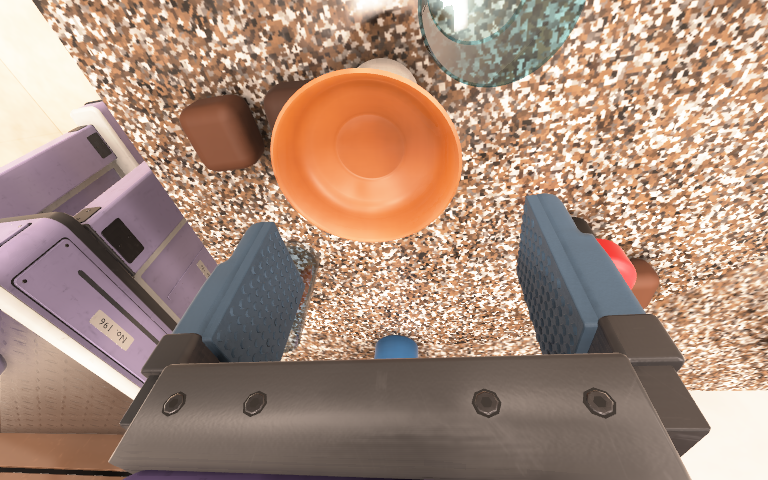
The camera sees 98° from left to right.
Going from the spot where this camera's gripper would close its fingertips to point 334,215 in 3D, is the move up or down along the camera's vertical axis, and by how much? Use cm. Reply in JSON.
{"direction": "up", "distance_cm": 2.0}

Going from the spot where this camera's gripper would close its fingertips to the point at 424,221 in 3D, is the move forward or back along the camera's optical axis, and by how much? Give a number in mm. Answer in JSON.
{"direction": "forward", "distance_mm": 92}

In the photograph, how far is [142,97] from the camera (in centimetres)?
31.4

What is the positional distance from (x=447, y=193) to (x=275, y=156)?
10.7 cm

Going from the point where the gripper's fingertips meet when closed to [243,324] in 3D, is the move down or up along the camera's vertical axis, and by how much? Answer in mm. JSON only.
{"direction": "down", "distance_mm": 23}

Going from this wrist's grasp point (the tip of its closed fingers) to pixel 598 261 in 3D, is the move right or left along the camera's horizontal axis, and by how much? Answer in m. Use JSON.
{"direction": "right", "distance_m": 0.048}

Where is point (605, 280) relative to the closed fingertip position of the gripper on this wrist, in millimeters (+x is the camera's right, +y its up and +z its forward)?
(47, -7, -52)

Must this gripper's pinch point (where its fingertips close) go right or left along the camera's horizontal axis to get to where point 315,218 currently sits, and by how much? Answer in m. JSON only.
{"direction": "left", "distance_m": 0.053}

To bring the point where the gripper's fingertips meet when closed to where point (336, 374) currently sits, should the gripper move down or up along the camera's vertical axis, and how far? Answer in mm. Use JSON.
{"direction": "down", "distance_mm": 24}

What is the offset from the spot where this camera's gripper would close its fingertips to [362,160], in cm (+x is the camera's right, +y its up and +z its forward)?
(-2.1, 5.8, 9.9)

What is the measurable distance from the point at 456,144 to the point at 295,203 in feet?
0.355

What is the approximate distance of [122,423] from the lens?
0.074m

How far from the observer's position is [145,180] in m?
0.645

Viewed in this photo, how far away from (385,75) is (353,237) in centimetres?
10.9

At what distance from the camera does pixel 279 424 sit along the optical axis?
0.060m

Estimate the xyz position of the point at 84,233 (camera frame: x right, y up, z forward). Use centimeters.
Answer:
(-47.6, 1.0, 52.9)

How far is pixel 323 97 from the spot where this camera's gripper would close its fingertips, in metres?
0.115

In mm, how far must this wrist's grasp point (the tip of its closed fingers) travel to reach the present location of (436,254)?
295

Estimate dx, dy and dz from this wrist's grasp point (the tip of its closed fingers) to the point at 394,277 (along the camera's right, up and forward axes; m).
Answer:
(0.008, -0.048, 0.322)

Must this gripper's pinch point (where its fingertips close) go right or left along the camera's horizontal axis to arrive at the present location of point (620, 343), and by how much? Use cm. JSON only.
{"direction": "right", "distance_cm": 4.1}
